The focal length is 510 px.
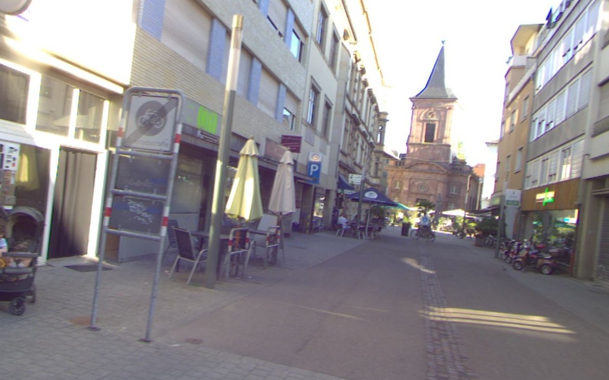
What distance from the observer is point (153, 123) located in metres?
5.37

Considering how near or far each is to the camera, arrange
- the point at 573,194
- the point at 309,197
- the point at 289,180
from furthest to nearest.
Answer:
the point at 309,197 → the point at 573,194 → the point at 289,180

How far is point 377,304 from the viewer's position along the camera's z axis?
9350 millimetres

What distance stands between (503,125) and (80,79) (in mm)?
43192

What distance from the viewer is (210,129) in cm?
1128

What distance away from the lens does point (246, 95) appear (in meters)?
16.0

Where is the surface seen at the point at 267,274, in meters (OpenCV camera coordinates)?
(-0.83, 1.77, 11.04)

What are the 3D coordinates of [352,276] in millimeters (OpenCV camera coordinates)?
(1145, 2070, 12846)

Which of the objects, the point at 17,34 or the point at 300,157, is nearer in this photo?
the point at 17,34

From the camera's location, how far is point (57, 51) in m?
7.26

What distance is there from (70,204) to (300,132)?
14832 millimetres

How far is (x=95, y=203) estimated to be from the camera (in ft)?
30.9

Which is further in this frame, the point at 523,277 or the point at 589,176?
the point at 589,176

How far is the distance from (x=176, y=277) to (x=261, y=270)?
282 centimetres

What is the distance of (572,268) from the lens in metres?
20.9

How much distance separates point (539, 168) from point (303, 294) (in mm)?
23763

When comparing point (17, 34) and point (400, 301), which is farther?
point (400, 301)

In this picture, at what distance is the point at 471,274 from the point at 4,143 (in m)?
16.0

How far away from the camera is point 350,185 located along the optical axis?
1493 inches

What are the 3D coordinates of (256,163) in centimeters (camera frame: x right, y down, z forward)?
(-94, -49, 988)

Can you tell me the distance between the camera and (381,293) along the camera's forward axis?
1081 cm

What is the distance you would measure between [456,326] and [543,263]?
14.8 meters

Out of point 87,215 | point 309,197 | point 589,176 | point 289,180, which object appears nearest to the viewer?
point 87,215
